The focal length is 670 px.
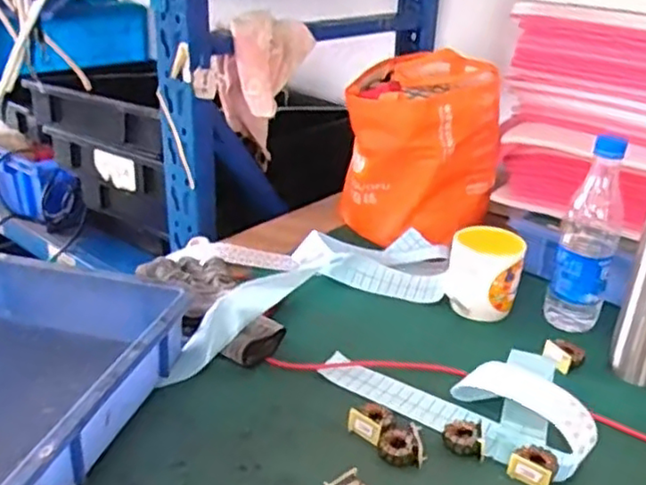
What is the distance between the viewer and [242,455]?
576 mm

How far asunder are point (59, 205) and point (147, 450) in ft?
2.835

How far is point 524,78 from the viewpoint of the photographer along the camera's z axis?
94.1cm

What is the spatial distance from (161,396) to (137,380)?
61 millimetres

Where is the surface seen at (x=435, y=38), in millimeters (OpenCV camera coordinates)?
(210, -381, 1249)

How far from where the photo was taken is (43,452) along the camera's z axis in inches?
18.34

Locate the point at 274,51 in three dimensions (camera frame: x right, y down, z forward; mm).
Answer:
(-67, -267, 935)

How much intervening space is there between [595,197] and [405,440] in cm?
33.9

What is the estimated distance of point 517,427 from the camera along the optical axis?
61.9cm

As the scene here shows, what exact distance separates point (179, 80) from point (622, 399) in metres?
0.667

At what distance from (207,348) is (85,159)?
24.21 inches

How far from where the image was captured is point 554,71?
916 millimetres

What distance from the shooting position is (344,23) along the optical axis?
1.076 metres

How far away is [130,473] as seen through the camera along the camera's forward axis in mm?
545

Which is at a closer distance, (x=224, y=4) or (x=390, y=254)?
(x=390, y=254)

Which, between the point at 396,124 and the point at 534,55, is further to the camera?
the point at 534,55

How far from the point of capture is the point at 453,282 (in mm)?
773

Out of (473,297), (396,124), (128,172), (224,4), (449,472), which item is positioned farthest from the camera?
(224,4)

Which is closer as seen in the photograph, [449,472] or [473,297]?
[449,472]

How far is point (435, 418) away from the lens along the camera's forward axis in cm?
63.1

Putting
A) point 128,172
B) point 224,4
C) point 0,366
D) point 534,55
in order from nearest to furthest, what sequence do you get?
point 0,366
point 534,55
point 128,172
point 224,4

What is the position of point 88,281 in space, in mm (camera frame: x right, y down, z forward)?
(-253, 42, 724)

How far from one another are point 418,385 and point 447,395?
0.031 m
